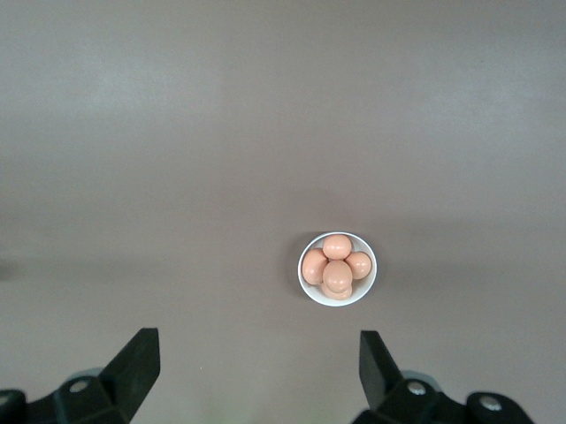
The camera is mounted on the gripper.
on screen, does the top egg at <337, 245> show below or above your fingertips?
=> Above.
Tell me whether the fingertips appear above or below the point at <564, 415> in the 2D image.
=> Above.
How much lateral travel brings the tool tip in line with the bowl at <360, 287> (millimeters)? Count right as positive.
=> 132
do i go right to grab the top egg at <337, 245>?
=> Yep.
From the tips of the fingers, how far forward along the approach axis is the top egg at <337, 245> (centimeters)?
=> 33.4
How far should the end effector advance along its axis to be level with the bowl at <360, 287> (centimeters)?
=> 36.0
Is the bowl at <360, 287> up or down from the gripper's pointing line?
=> down
